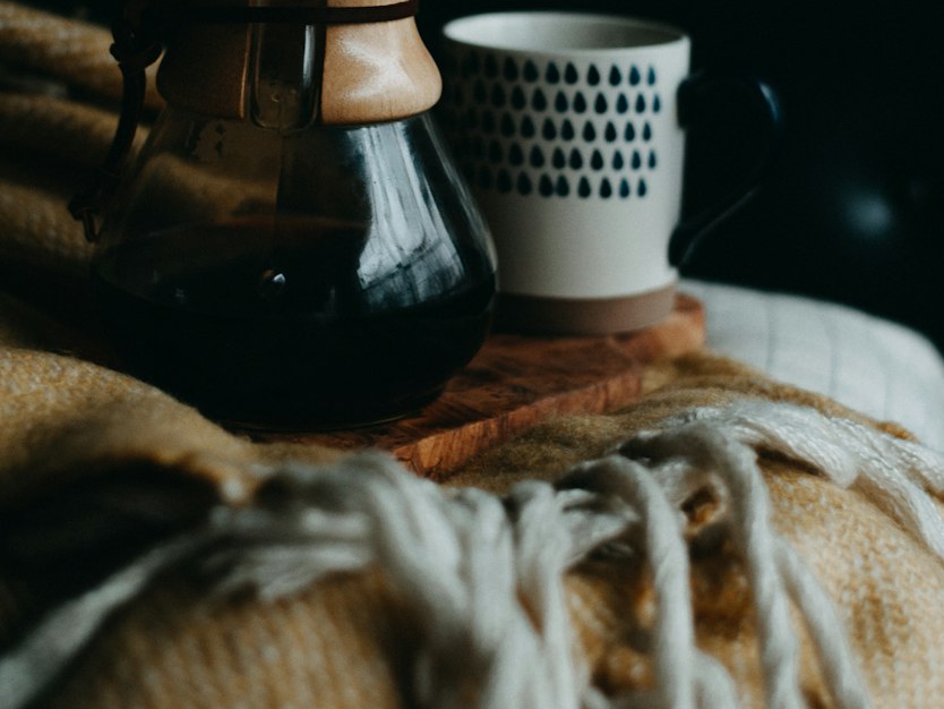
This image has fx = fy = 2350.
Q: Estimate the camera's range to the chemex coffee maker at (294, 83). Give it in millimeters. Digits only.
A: 687
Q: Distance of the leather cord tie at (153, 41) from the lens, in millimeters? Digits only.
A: 728
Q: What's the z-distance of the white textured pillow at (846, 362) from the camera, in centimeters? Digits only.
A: 92
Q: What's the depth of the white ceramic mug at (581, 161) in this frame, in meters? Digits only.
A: 0.84
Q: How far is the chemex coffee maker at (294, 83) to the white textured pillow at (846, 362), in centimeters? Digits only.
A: 32
